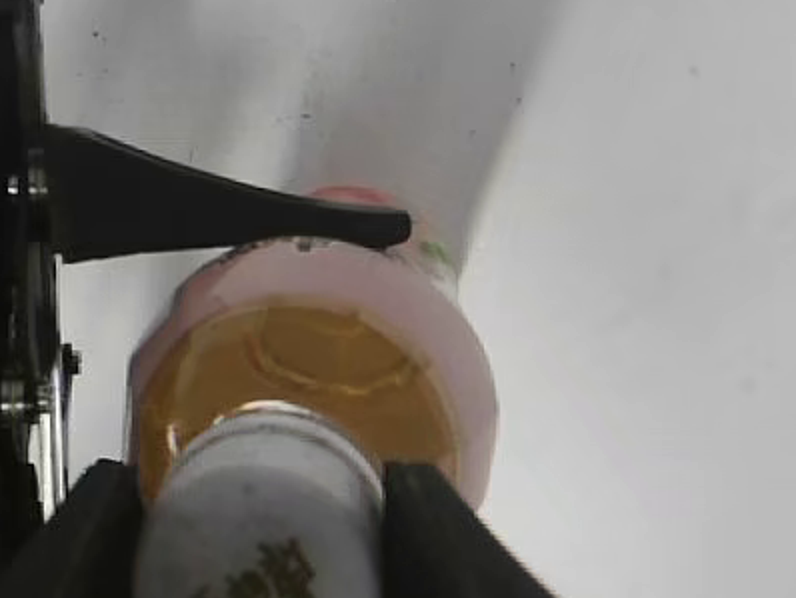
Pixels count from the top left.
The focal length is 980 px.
Query: Please report the distance between the fingertips and the cap. (Unit: cm)
Result: 1.3
